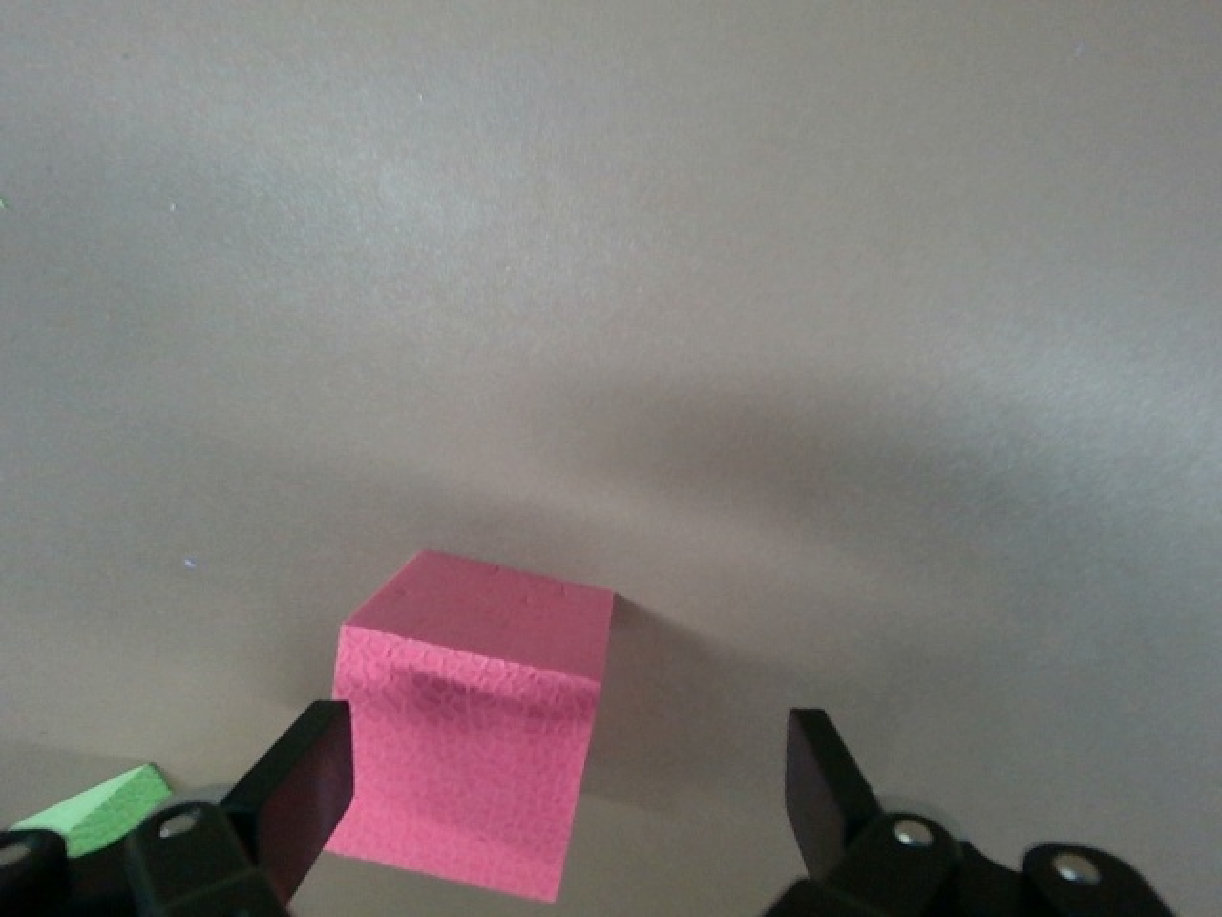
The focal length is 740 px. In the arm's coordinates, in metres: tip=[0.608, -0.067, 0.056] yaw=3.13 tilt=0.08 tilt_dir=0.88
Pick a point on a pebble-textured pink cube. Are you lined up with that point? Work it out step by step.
Pebble-textured pink cube: at (468, 667)
Where the gripper would land: (572, 737)
Error right in the picture ≈ -0.023 m
Error up in the picture ≈ 0.017 m
Picture right, in the arm's axes = (cos(yaw), sin(yaw)) = (cos(3.13), sin(3.13)) = (-1.000, 0.012)
Picture up, in the arm's axes = (-sin(yaw), cos(yaw)) = (-0.012, -1.000)
Move = error right × picture right + error up × picture up = -0.023 × (-1.000, 0.012) + 0.017 × (-0.012, -1.000) = (0.023, -0.017) m
New position = tip + move = (0.608, -0.067) + (0.023, -0.017) = (0.631, -0.084) m
Distance to move = √(0.023² + (-0.017)²) = 0.029 m
Lined up (within 0.02 m)? 0.029 ≥ 0.02, so no
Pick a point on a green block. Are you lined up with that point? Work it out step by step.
Green block: at (90, 820)
Where the gripper would land: (572, 737)
Error right in the picture ≈ -0.149 m
Error up in the picture ≈ -0.049 m
Picture right, in the arm's axes = (cos(yaw), sin(yaw)) = (cos(3.13), sin(3.13)) = (-1.000, 0.012)
Picture up, in the arm's axes = (-sin(yaw), cos(yaw)) = (-0.012, -1.000)
Move = error right × picture right + error up × picture up = -0.149 × (-1.000, 0.012) + (-0.049) × (-0.012, -1.000) = (0.150, 0.047) m
New position = tip + move = (0.608, -0.067) + (0.150, 0.047) = (0.758, -0.020) m
Distance to move = √(0.150² + 0.047²) = 0.157 m
Lined up (within 0.02 m)? 0.157 ≥ 0.02, so no
